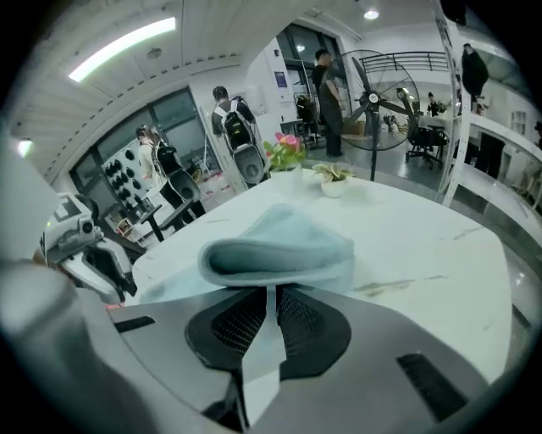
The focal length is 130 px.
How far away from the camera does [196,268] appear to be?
8.61 inches

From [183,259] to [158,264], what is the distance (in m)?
0.093

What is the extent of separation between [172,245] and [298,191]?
388 mm

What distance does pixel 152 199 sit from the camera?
6.174ft

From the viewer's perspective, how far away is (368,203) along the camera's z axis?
0.232 m

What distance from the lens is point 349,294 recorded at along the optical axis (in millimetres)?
126

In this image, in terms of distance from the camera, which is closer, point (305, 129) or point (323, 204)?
point (323, 204)

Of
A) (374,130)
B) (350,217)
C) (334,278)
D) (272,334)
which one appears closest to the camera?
(272,334)

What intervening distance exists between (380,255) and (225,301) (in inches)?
7.84

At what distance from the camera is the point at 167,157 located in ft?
3.639

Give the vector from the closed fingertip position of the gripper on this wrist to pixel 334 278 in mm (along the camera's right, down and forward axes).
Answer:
(85, 20, 36)

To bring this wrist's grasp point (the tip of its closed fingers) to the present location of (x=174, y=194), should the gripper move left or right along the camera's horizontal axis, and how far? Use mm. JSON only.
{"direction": "left", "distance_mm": 1184}

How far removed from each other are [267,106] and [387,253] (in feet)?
10.600

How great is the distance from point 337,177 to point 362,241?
5.64 inches

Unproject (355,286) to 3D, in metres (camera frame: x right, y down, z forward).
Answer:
(0.102, 0.082, 0.130)

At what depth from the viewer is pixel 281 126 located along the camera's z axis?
255.2cm

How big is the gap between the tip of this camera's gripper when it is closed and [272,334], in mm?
80

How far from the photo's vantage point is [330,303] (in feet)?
0.214

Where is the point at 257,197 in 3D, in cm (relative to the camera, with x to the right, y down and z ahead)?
(-4.5, -6.9, 38.7)

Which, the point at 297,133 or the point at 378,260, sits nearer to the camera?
the point at 378,260

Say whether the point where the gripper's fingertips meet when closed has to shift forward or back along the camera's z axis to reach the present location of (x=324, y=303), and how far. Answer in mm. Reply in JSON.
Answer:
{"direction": "back", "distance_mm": 41}

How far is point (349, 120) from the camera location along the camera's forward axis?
0.737 metres

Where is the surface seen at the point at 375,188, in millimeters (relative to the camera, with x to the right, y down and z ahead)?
(261, -78, 265)

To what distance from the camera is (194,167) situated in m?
2.496

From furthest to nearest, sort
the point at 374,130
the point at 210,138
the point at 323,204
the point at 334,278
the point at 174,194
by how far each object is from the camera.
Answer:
the point at 210,138, the point at 174,194, the point at 374,130, the point at 323,204, the point at 334,278

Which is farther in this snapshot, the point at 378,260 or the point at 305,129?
the point at 305,129

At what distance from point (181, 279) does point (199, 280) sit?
0.050 meters
